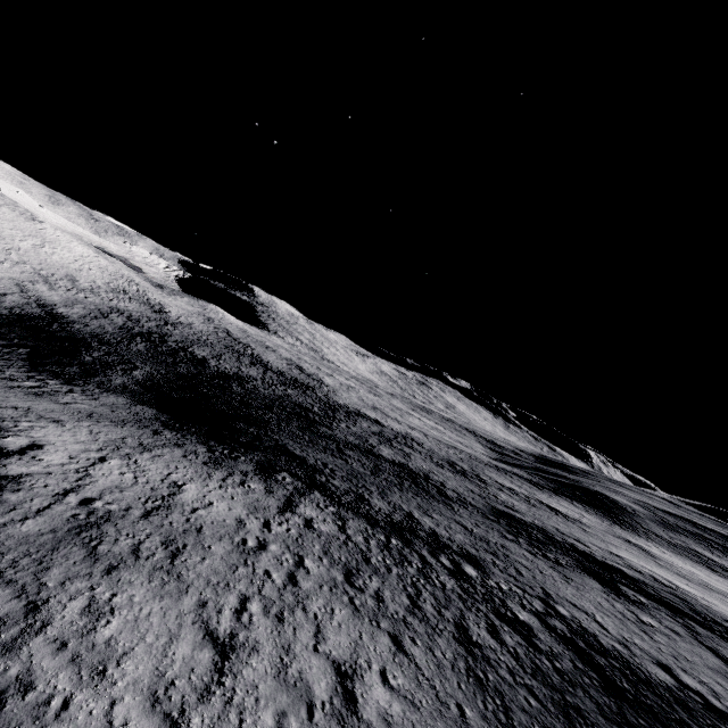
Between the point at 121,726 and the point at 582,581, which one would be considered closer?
the point at 121,726

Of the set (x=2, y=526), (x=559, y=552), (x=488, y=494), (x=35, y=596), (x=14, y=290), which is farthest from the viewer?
(x=14, y=290)

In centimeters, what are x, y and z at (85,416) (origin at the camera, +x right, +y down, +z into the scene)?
(-1999, 380, 2616)

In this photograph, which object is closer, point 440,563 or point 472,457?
point 440,563

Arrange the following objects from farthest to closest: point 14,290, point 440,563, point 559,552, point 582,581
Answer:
point 14,290
point 559,552
point 582,581
point 440,563

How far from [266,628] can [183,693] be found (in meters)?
2.95

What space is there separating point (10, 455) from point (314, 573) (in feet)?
44.5

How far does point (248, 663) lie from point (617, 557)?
35.5 m

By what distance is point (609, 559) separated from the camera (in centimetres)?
3044

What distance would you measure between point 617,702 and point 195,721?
1362 centimetres

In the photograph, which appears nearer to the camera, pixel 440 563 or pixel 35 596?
pixel 35 596

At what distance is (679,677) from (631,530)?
50966 mm

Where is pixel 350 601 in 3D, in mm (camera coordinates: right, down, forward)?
(-464, 8414, 12914)

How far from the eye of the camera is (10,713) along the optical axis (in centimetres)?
595

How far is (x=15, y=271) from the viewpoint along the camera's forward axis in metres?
66.5

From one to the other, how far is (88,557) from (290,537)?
7.76 metres

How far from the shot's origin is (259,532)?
51.1ft

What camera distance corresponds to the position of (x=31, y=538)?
10273mm

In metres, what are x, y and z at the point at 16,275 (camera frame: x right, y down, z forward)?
(-62.47, -15.85, 65.44)

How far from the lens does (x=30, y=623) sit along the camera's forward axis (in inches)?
300

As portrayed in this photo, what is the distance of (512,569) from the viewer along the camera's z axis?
21.4 meters

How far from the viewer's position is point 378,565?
16.4 m

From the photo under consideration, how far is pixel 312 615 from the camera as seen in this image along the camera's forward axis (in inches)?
447
